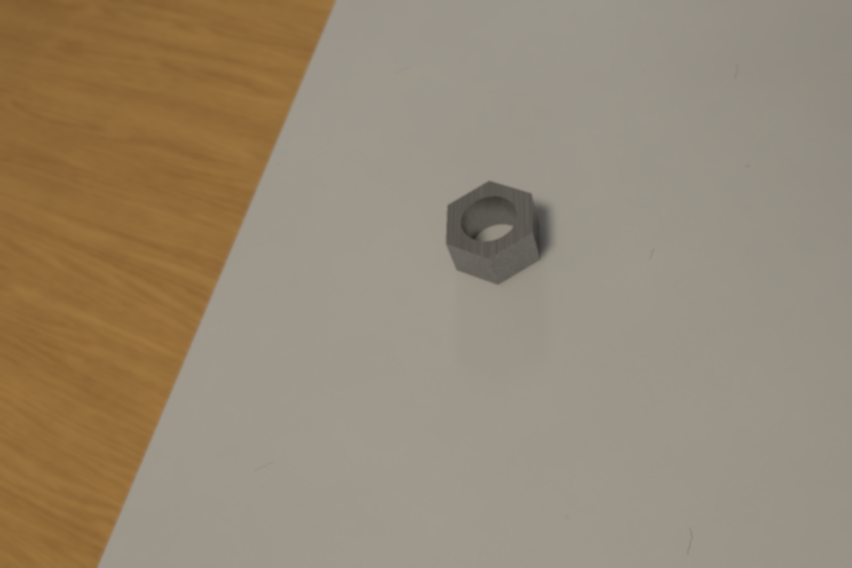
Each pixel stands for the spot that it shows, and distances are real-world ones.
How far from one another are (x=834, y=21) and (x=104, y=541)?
0.449 metres

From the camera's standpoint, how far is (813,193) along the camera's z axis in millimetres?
212

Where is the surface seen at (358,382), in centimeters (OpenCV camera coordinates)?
(-1.4, 2.1, 21.5)

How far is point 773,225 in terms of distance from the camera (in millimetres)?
210

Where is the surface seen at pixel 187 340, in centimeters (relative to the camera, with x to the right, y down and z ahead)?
(-14.4, 3.4, 60.2)

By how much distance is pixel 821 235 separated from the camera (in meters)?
0.206

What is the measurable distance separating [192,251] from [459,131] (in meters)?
0.425

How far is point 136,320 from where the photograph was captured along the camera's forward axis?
622 millimetres

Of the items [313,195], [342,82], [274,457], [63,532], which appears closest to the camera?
[274,457]

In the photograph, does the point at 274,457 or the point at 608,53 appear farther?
the point at 608,53

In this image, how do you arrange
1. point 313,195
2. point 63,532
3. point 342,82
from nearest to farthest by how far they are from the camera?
point 313,195 < point 342,82 < point 63,532

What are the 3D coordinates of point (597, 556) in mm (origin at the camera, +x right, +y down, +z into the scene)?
(31, 49, 179)

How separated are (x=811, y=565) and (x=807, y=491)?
0.044 ft

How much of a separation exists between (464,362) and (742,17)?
116 millimetres

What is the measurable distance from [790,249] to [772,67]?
54 millimetres

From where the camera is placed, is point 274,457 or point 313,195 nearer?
point 274,457

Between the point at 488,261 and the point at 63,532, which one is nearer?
the point at 488,261

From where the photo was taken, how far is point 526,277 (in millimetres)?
219

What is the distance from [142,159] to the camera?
0.712 meters

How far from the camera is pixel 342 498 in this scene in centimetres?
20.0

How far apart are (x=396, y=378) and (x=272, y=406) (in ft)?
0.093

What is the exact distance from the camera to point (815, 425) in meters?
0.183

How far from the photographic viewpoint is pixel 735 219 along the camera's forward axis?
214 millimetres
